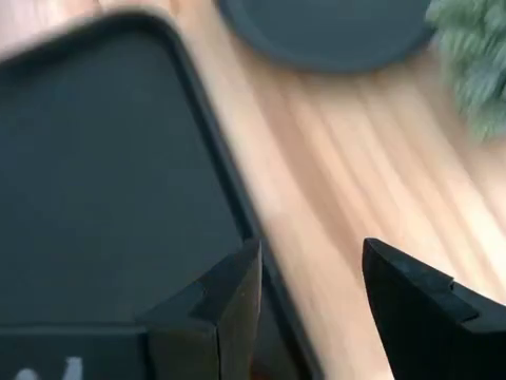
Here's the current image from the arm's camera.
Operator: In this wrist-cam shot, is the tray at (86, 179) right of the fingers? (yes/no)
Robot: no
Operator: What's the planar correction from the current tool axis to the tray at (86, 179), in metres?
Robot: The gripper should go 0.200 metres left and 0.048 metres down.
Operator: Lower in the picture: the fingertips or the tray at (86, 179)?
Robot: In the picture, the fingertips appear lower than the tray at (86, 179).
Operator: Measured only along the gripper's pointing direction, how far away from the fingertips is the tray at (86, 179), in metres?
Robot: Around 0.212 metres to go.
